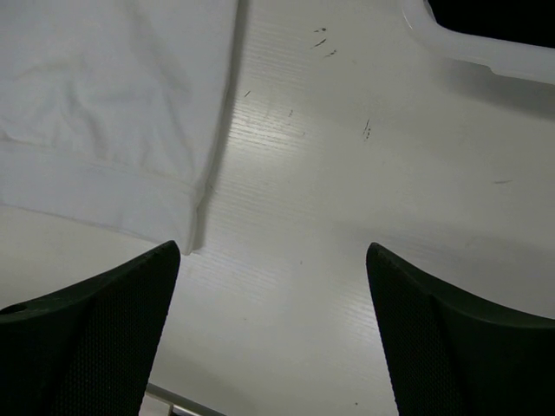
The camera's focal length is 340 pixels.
Seen from the camera, of pixel (178, 308) and pixel (420, 308) the further one is pixel (178, 308).
